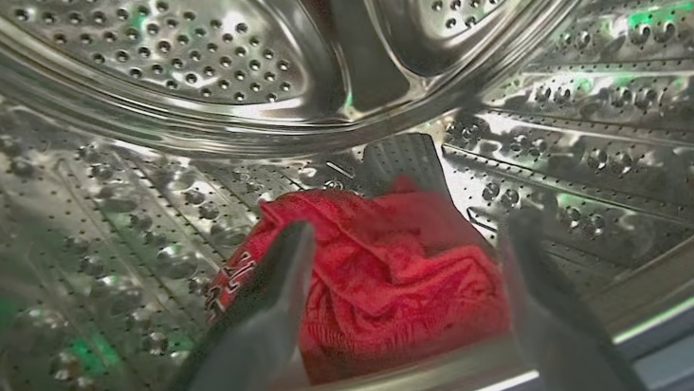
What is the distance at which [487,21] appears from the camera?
0.386m

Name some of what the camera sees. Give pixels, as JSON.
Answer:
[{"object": "drum", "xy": [665, 65]}]

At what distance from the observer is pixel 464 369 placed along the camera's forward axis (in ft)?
0.610

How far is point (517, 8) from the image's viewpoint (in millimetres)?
375

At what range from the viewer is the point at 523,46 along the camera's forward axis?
0.380 m

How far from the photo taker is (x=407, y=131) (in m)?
0.423

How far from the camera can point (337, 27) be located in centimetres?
38.9

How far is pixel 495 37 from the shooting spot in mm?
393
